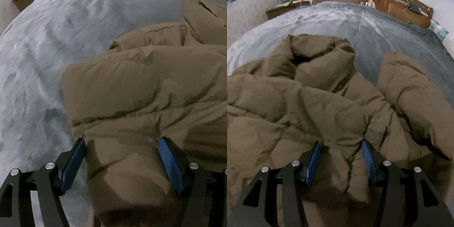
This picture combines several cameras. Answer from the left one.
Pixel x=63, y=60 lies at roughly 188 mm from the camera.
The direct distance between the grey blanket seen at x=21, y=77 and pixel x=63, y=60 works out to 93 mm.
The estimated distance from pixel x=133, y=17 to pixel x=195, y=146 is 247 mm.
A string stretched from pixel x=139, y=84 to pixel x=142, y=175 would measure 83 mm.
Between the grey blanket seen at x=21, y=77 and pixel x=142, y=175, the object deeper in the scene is the grey blanket seen at x=21, y=77.
